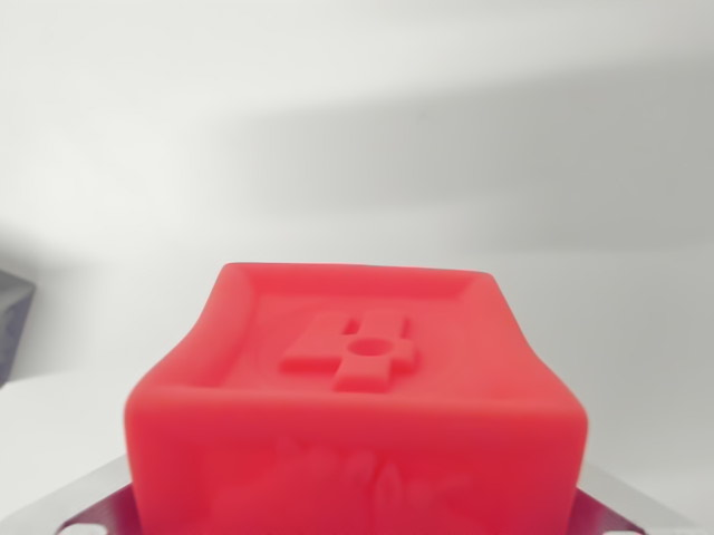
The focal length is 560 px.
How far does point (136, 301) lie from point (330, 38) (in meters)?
0.139

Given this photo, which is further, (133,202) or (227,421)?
(133,202)

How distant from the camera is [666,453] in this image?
271mm

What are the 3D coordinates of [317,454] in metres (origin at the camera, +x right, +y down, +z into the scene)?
(-0.006, 0.023, 0.072)

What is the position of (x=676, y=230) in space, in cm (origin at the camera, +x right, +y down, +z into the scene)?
(13.0, -1.7, 23.9)

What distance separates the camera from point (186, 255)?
9.62 inches

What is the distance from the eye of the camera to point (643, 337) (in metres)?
0.253

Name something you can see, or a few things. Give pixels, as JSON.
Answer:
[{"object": "red soft cube", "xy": [357, 390]}]

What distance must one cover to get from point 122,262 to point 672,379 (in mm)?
251

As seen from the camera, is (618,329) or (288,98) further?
(618,329)

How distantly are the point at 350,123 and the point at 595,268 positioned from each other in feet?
0.397

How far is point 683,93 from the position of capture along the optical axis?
0.223 m

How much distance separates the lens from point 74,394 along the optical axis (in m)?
0.264

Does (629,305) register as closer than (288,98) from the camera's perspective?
No

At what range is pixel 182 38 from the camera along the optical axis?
219mm

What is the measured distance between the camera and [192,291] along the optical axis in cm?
24.9

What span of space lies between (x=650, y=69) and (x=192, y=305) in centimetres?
21.2

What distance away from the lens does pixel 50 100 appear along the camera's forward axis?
0.742 ft
